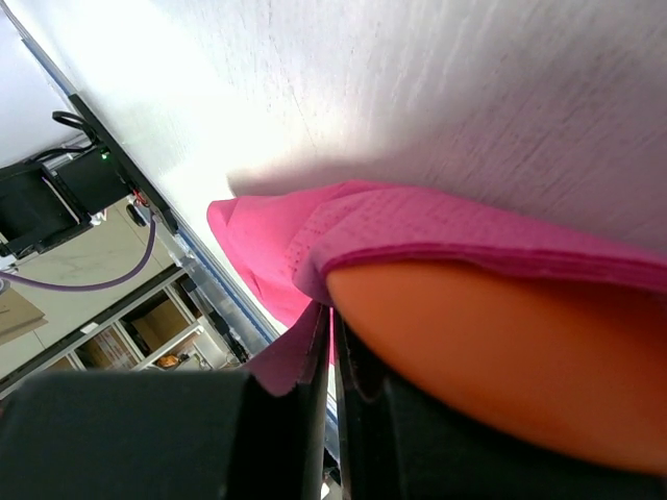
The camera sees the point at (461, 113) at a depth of 62 mm.
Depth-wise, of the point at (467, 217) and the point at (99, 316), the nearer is the point at (467, 217).
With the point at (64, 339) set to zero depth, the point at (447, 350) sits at -2316 mm.
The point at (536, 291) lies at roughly 59 mm from the camera.
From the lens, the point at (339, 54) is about 77 mm away.
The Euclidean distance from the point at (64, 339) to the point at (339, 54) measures 2865 mm.
